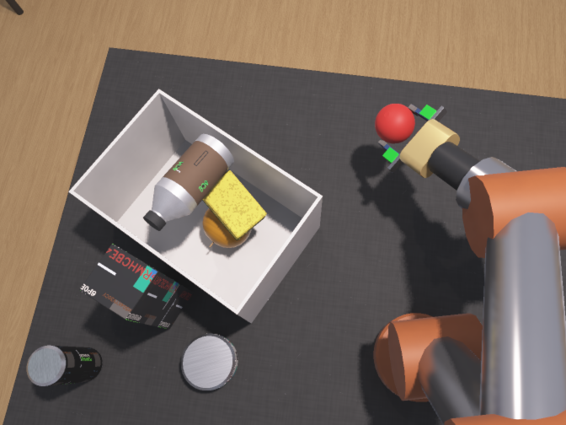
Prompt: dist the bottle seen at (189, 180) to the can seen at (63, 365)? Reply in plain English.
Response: It comes to 0.302m.

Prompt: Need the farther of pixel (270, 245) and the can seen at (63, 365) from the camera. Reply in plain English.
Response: That would be pixel (270, 245).

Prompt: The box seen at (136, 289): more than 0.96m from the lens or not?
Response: no

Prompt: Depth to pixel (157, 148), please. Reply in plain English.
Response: 0.848m, roughly.

